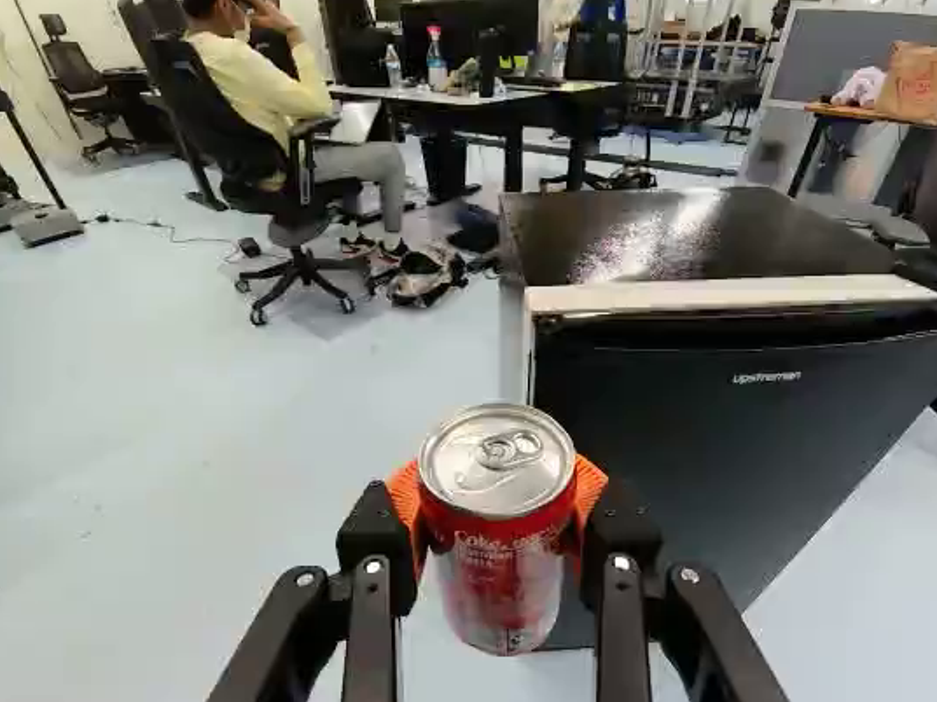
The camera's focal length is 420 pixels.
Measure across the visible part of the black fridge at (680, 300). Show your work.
Real size ~ 58.0 cm
Edges: (557, 193), (872, 467)
Size in the image = sqrt((872 - 557)**2 + (467 - 193)**2) = 417 px
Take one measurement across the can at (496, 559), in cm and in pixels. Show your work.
Real size ~ 10.3 cm
Edges: (496, 404), (496, 653)
Size in the image = 653 - 404 = 249 px
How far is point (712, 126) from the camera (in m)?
5.499
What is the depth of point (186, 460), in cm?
129.0
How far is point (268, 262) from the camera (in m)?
2.452
